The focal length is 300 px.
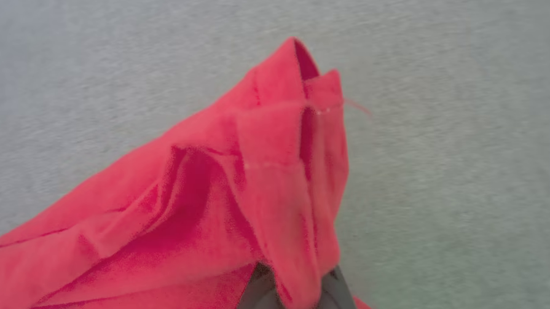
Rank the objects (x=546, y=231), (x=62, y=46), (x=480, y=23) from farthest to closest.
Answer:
(x=62, y=46) > (x=480, y=23) > (x=546, y=231)

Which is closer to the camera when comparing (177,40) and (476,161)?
(476,161)

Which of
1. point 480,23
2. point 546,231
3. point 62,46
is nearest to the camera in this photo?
point 546,231

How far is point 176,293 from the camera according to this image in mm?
147

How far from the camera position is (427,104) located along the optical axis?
0.17 meters

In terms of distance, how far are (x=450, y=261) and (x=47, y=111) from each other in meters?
0.26

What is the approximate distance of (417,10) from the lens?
7.43 inches

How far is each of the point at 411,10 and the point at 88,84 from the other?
21.5cm

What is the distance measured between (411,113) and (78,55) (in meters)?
0.23

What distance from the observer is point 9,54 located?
249mm

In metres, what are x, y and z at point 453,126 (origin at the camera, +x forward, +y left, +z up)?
(0.160, -0.096, 0.015)

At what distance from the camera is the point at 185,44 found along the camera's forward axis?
211 millimetres

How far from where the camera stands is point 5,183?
200 millimetres

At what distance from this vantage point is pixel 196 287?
146 millimetres

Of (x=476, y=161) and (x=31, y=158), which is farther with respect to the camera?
(x=31, y=158)

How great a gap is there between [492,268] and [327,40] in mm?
155

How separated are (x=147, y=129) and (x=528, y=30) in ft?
0.76

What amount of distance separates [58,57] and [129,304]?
187 millimetres

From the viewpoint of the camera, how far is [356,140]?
0.546 ft

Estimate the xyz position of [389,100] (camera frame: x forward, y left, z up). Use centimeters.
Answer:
(17.1, -6.5, 3.0)

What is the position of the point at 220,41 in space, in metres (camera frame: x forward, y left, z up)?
(0.206, 0.035, 0.073)

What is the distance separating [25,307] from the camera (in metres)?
0.15

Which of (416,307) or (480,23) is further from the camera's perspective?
(480,23)
